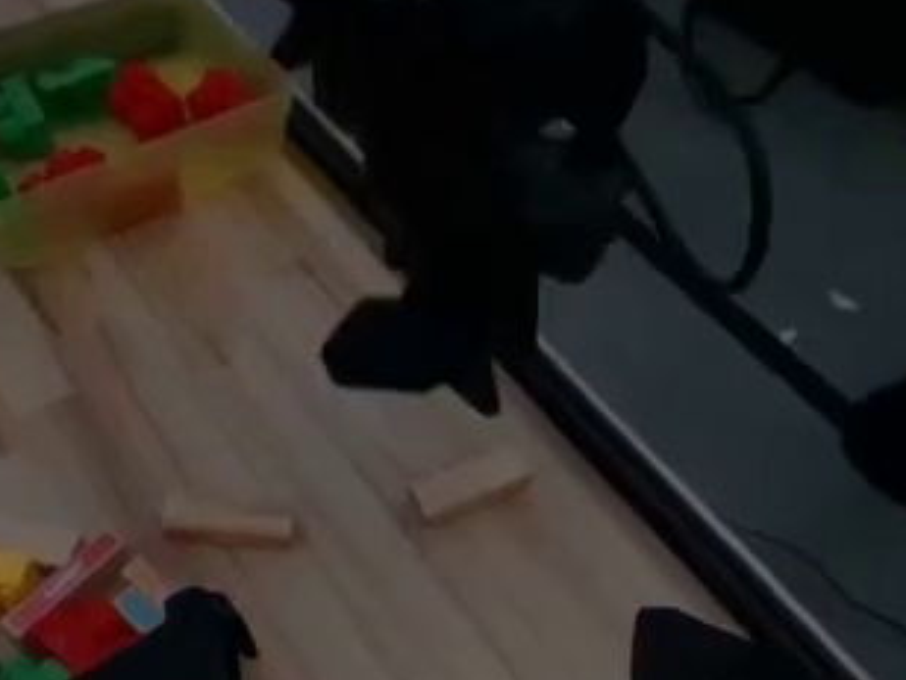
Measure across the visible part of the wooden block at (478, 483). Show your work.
Physical span ≈ 7.4 cm
Edges: (419, 507), (526, 464)
Span in the image = √((526 − 419)² + (507 − 464)²) = 115 px
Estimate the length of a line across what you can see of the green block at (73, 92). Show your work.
Physical span ≈ 5.7 cm
Edges: (42, 103), (109, 81)
Span in the image = √((109 − 42)² + (103 − 81)²) = 71 px
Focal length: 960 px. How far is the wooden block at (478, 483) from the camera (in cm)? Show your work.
Depth = focal length × physical span ÷ span in the image = 960 × 7.4 ÷ 115 = 61.8 cm
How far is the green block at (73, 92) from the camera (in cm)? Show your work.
Depth = focal length × physical span ÷ span in the image = 960 × 5.7 ÷ 71 = 77.1 cm
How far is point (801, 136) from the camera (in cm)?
223.5
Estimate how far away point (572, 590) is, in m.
0.557
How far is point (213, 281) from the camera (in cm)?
67.9
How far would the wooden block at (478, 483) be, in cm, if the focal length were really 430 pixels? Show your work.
Depth = focal length × physical span ÷ span in the image = 430 × 7.4 ÷ 115 = 27.7 cm
